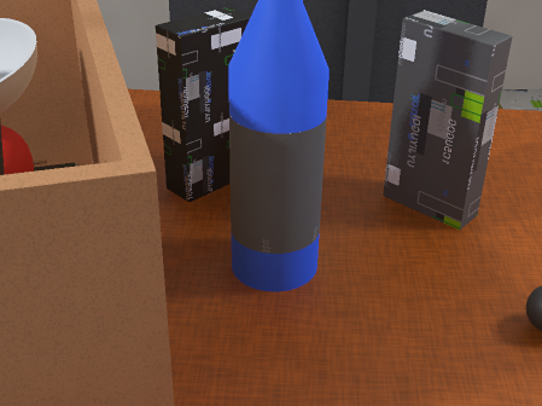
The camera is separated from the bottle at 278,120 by 54.2 cm.
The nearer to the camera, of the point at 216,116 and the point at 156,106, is the point at 216,116.
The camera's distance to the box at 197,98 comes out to 69.4 cm.
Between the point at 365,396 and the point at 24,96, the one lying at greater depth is the point at 24,96.
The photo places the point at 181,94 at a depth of 68.3 cm.
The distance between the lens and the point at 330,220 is 72.1 cm.
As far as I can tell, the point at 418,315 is 60.3 cm from the camera.
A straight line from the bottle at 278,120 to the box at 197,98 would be 17.3 cm long.
